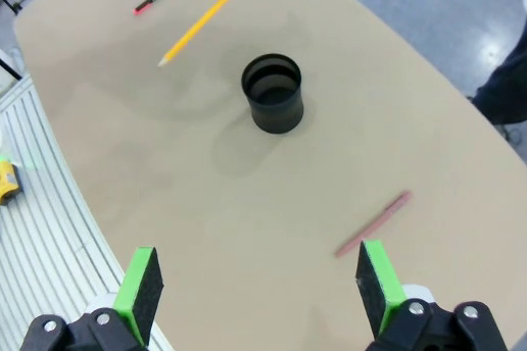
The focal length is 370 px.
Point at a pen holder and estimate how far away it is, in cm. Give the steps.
Position in the image: (272, 77)
Edge pixels: (269, 54), (275, 132)
Apparent size = √((275 - 269)² + (132 - 54)²) = 78 px
Actual size ≈ 11.6 cm
Depth = focal length · actual size / apparent size = 370 · 11.6 / 78 = 55.0 cm
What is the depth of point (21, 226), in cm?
74.5
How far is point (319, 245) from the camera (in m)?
0.505
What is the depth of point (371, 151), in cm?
53.6
